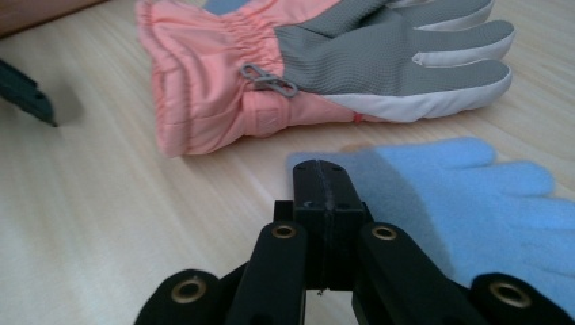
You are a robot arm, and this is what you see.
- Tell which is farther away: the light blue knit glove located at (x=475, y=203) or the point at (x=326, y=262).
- the light blue knit glove located at (x=475, y=203)
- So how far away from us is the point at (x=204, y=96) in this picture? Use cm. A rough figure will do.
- 12 cm
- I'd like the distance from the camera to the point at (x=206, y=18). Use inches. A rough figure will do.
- 6 in
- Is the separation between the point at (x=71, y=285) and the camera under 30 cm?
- yes
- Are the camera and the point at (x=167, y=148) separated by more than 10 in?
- no
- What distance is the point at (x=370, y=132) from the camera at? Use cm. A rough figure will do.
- 16 cm
